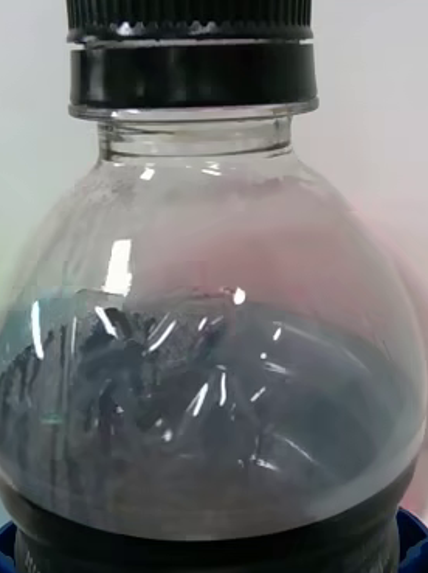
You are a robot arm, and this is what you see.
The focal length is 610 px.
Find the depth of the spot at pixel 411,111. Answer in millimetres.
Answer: Roughly 415 mm.
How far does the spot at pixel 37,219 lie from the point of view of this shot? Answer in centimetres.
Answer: It's roughly 60.9 cm from the lens.
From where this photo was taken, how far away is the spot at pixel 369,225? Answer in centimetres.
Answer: The spot at pixel 369,225 sits about 46.1 cm away.
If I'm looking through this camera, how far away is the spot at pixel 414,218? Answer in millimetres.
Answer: Maybe 443 mm.
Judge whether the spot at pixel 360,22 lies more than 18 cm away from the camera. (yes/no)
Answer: yes
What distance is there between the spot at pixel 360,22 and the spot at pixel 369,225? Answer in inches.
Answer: I get 5.5 in.
